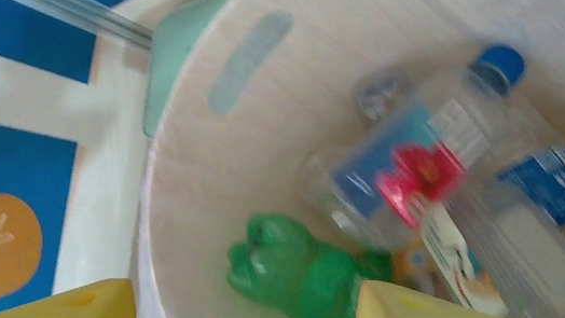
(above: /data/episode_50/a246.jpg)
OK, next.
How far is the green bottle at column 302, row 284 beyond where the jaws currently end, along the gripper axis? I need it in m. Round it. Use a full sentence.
Looking down the gripper's axis, the fingertips are behind the green bottle at column 302, row 284 by 0.14 m.

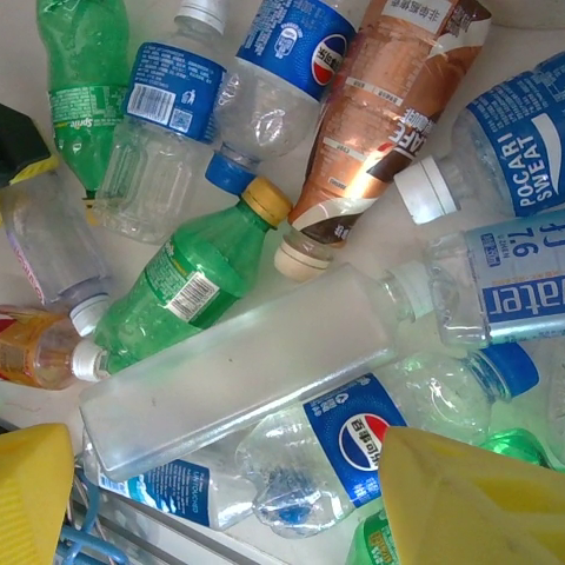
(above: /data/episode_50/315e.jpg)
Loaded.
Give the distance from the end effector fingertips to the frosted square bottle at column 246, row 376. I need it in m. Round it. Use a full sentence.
Right now, the frosted square bottle at column 246, row 376 is 0.15 m from the gripper tips.

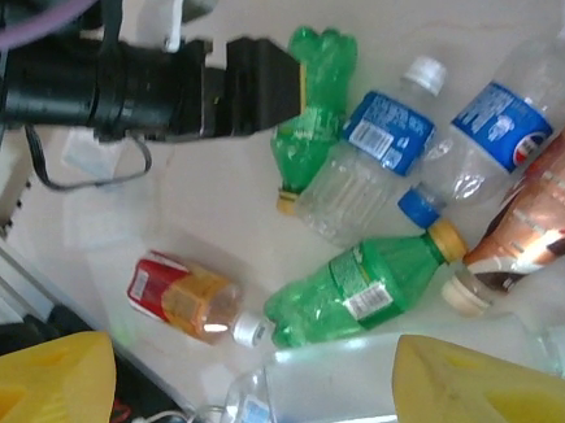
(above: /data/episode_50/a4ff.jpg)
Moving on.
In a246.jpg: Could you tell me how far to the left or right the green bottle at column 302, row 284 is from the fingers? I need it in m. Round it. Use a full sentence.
The sideways correction needed to align the end effector with the green bottle at column 302, row 284 is 0.04 m to the right.

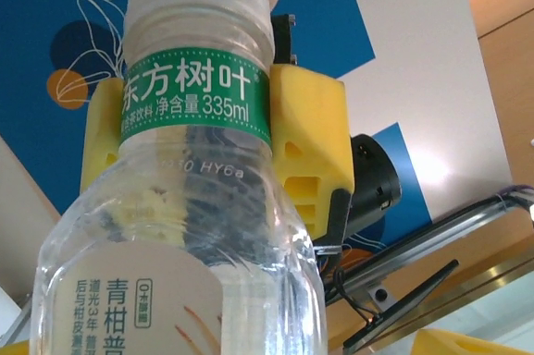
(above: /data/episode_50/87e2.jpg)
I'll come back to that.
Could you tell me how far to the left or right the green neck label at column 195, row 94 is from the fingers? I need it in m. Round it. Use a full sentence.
Compared with the fingertips, the green neck label at column 195, row 94 sits off to the side by 0.01 m to the left.

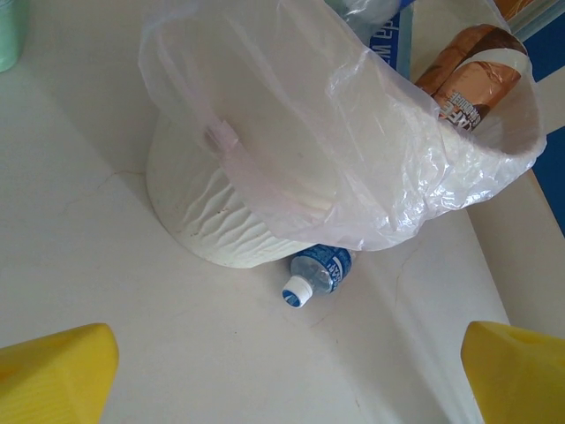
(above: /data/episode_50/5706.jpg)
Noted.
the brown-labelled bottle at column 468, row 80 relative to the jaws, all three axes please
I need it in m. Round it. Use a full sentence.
To touch the brown-labelled bottle at column 468, row 80, the robot must shift its gripper 0.13 m to the right, 0.05 m up and 0.20 m forward.

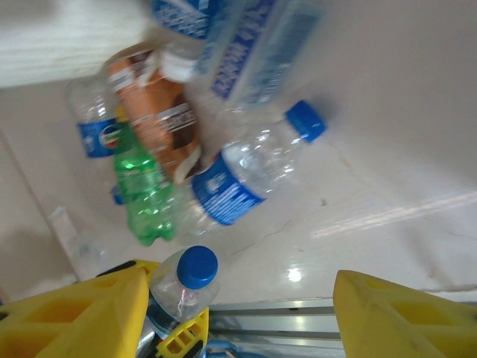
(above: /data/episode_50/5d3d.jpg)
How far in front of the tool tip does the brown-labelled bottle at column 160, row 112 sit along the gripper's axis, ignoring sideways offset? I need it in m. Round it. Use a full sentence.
Moving straight along its axis, the tool tip reaches the level of the brown-labelled bottle at column 160, row 112 after 0.20 m.

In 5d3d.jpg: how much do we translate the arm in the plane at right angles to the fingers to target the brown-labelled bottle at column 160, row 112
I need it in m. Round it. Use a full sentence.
For the TCP to aim directly at the brown-labelled bottle at column 160, row 112, the required in-plane correction is 0.07 m to the left and 0.01 m up.

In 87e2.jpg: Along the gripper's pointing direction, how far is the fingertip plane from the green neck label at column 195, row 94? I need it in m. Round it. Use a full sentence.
The fingertips would draw even with the green neck label at column 195, row 94 after a forward move of 0.01 m.

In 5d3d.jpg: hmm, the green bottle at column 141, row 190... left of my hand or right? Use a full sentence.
Relative to the gripper, the green bottle at column 141, row 190 is on the left.

